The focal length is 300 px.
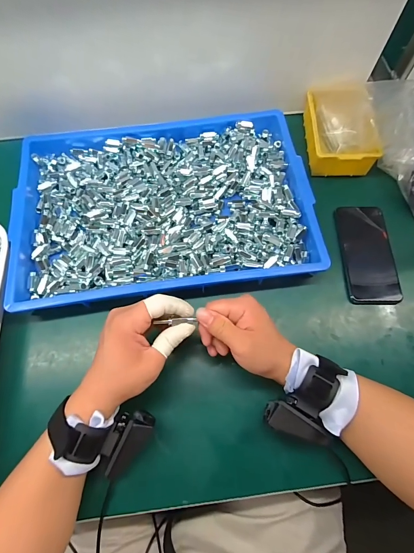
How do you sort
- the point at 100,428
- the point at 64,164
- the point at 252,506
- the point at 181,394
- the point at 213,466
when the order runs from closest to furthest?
the point at 100,428
the point at 213,466
the point at 181,394
the point at 252,506
the point at 64,164

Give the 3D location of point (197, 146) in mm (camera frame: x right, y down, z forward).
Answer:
(-15, -218, 493)

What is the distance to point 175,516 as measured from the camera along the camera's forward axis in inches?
18.15

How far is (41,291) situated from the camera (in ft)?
1.32

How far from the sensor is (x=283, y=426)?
0.32m

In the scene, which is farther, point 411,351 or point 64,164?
point 64,164

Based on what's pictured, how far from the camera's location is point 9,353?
15.65 inches

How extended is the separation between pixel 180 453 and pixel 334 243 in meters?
0.36

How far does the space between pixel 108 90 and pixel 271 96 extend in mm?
317

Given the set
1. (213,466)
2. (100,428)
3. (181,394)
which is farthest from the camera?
(181,394)

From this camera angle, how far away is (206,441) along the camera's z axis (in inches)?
14.22

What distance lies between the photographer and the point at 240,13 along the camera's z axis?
1.460ft

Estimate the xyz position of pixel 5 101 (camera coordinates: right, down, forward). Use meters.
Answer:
(-0.409, -0.356, 0.598)

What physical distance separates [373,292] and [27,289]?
1.555 feet

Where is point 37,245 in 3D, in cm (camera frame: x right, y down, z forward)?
(-24.4, -4.5, 42.6)

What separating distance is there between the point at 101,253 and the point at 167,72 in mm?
370

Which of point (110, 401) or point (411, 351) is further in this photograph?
point (411, 351)

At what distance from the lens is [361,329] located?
403 millimetres

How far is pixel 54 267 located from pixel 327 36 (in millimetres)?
537

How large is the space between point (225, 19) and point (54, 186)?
37.5cm

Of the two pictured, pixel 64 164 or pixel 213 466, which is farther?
pixel 64 164

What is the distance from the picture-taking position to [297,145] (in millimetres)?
521

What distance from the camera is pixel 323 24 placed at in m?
0.44
